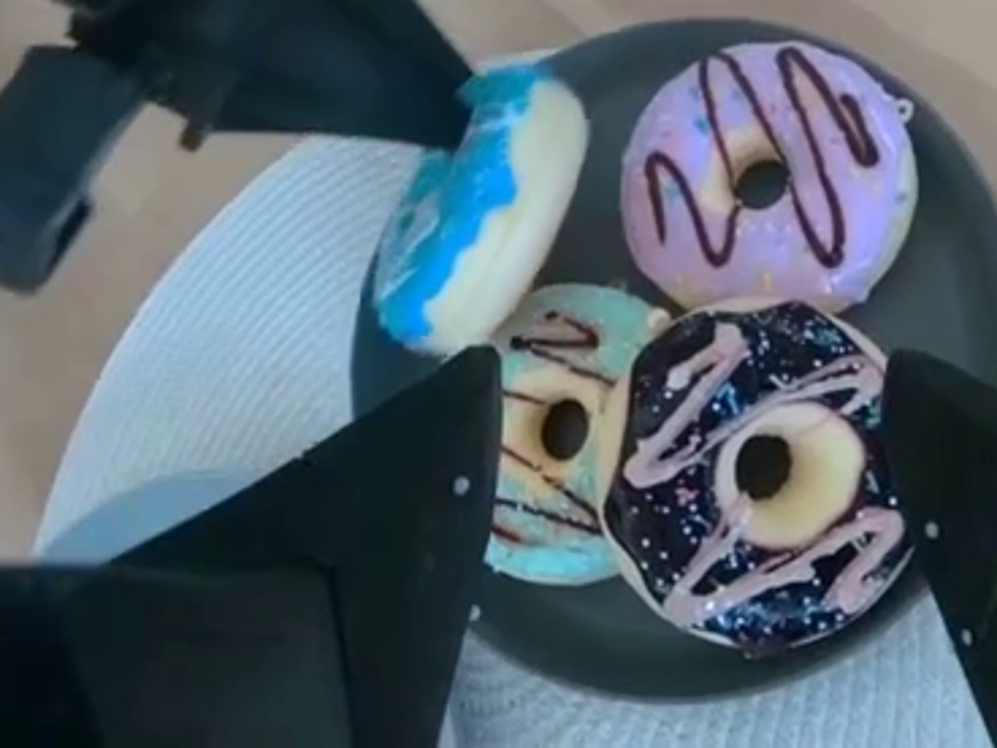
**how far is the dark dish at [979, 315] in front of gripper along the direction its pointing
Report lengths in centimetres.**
11.7

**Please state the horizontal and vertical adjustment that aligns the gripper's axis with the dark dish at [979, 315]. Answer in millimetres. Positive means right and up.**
(84, -39)

